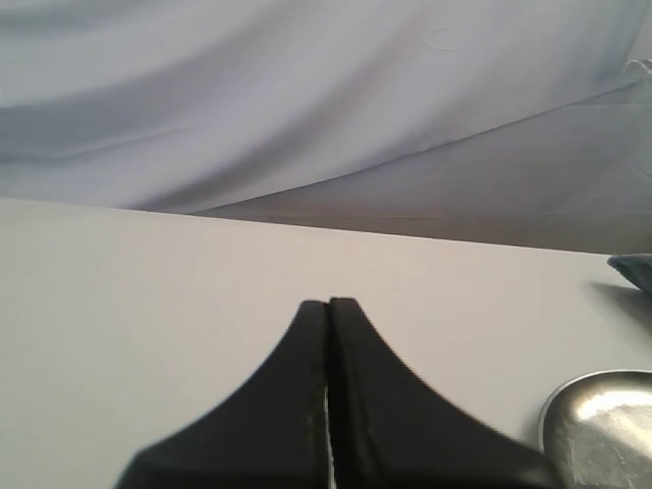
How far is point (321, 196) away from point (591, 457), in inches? 31.9 inches
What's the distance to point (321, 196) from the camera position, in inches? 43.7 inches
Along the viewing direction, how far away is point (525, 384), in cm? 43.0 centimeters
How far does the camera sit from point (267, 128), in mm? 1044 millimeters
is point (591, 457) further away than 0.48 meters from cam No
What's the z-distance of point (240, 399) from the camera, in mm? 73 millimeters
